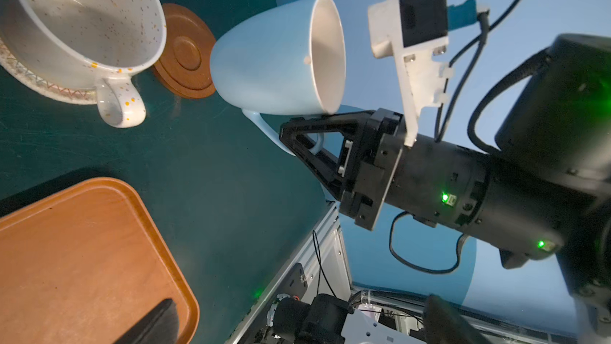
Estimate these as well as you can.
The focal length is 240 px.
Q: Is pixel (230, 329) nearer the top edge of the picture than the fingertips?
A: No.
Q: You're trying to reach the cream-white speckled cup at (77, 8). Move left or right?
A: Should be left.
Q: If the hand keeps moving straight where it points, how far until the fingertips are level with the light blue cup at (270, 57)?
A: Close to 14cm.
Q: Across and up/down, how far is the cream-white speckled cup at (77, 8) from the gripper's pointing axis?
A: Go 21cm to the left and 11cm up.
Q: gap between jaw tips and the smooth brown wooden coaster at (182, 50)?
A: Approximately 33cm.
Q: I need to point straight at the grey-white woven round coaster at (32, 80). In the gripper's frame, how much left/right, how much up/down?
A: Shift 22cm to the left and 6cm up.
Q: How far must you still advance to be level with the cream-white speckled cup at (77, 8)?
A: Roughly 21cm.
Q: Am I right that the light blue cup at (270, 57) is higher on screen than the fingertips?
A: Yes.
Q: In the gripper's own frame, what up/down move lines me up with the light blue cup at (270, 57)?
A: It's 7cm up in the gripper's frame.
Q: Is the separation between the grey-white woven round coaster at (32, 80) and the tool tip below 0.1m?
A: no
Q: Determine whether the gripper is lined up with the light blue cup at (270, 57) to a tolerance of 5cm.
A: no
